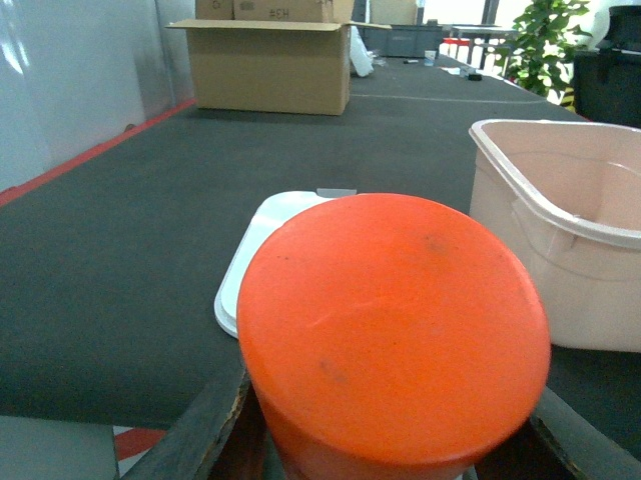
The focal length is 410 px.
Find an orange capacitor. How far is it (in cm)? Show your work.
Pixel: (393, 335)
Edges: (237, 336), (549, 336)
Size in the image = 549 - 237 = 312 px
True size ≈ 4.9 cm
Distance = focal length * true size / size in the image = 410 * 4.9 / 312 = 6.4 cm
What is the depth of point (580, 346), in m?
0.381
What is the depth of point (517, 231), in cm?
39.0
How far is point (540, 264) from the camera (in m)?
0.356
